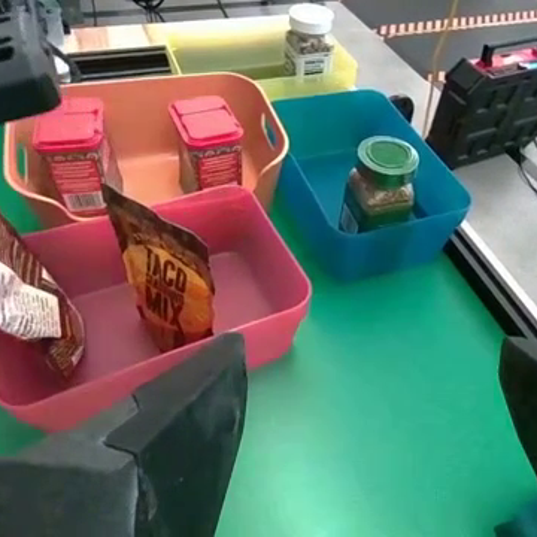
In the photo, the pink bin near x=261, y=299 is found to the left of the gripper.
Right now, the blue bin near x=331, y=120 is 17 in from the gripper tips.
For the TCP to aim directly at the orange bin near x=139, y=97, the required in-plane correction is 7 in to the left and 2 in up.
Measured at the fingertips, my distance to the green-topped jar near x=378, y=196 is 10 in.
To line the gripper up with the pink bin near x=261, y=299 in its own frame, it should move 3 in to the left and 4 in down.
